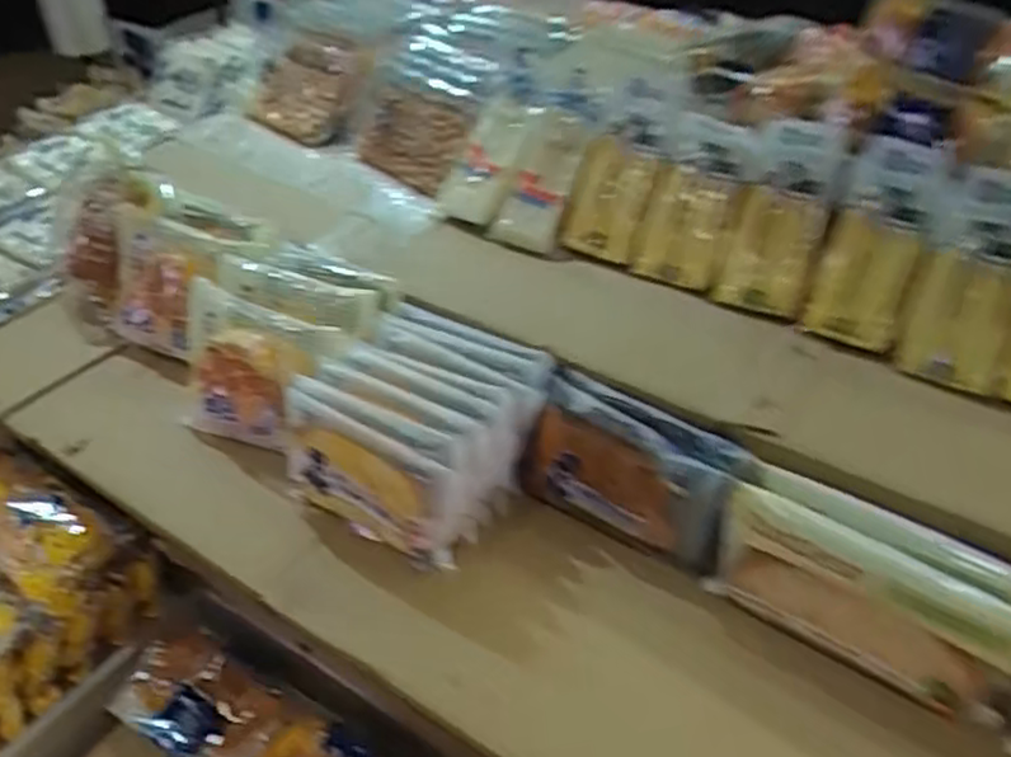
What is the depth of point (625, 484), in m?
0.567
